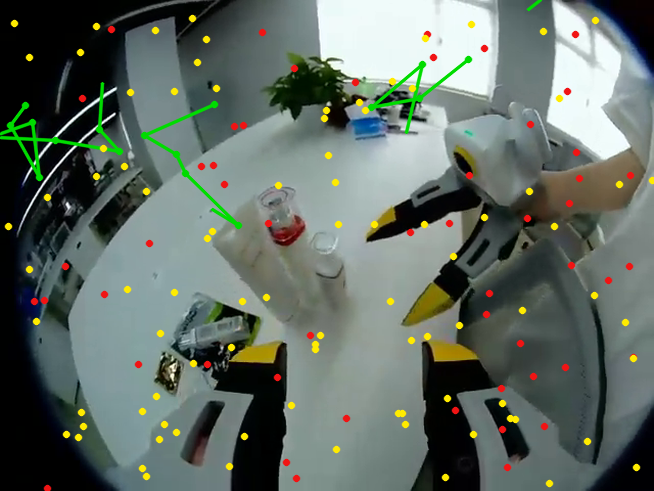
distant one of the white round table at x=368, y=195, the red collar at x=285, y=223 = The white round table.
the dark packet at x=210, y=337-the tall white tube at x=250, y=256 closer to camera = The tall white tube.
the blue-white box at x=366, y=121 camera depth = 697 millimeters.
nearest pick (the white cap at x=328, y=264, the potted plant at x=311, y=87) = The white cap.
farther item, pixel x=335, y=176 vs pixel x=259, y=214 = Pixel x=335, y=176.
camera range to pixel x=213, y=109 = 2067 millimeters.
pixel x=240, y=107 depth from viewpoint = 2050 millimeters.
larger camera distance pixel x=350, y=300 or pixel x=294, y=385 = Pixel x=350, y=300.
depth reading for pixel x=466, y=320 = 271 millimeters.
